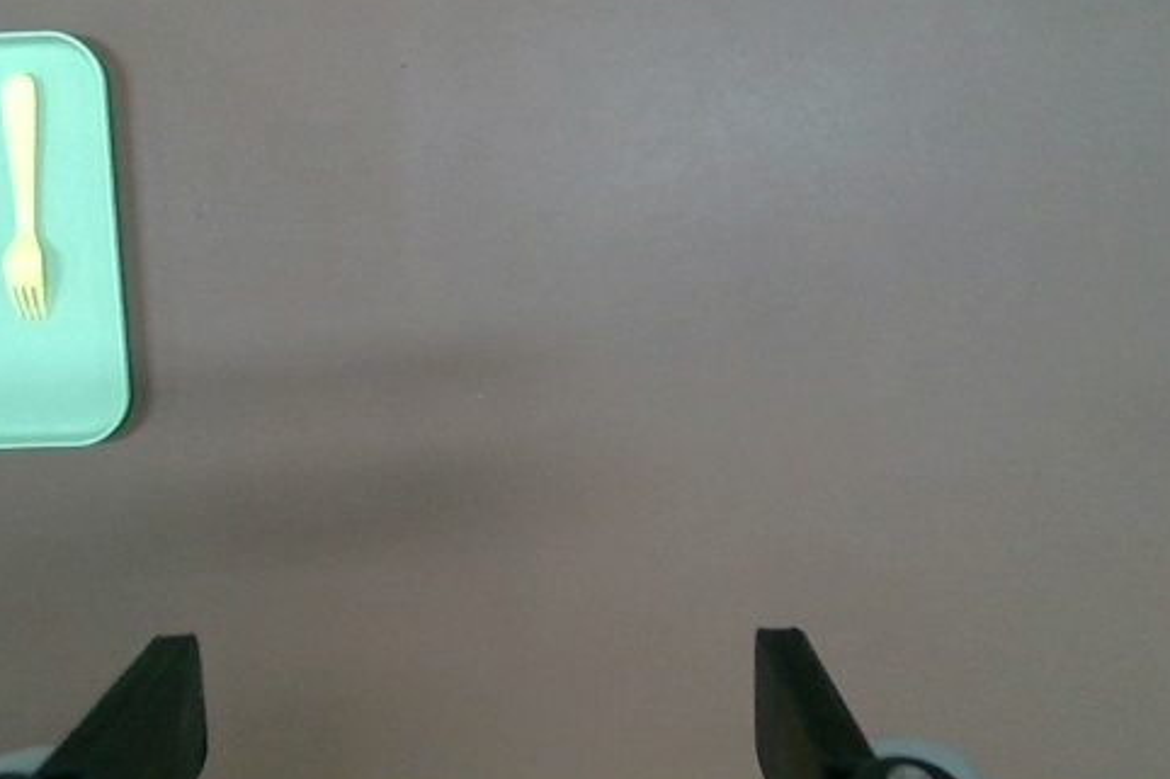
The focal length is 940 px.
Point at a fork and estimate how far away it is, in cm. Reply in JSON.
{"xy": [20, 263], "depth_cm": 60.2}
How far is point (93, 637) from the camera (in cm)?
62.8
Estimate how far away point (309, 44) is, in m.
0.591
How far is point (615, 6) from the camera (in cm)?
58.4
